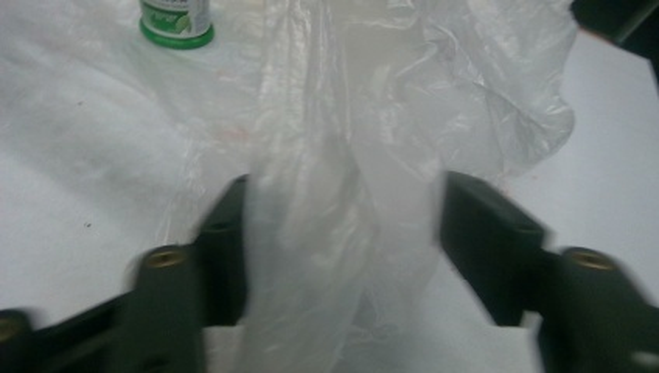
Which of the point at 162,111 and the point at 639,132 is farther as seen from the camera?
the point at 639,132

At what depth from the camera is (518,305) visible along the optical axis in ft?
0.259

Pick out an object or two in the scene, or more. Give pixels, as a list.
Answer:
- bag [342,233]

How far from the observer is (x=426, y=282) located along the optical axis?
133 mm

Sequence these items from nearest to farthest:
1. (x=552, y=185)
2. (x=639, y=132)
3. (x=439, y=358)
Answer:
(x=439, y=358) < (x=552, y=185) < (x=639, y=132)

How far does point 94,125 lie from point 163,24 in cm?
7.1

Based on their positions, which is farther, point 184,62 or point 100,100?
point 184,62

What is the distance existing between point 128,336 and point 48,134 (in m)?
0.130

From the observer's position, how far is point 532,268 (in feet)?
0.249

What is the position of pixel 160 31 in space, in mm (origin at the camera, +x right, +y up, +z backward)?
(-91, 85, -183)

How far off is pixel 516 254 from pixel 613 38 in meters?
1.716

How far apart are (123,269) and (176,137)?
0.063 m

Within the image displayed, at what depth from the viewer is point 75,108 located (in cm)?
14.9

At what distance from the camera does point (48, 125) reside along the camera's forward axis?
141 mm

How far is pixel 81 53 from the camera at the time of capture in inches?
6.70

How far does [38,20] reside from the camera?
0.580 ft

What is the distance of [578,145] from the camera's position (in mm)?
231

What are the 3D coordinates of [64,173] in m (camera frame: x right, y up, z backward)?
(-0.103, 0.006, -0.130)
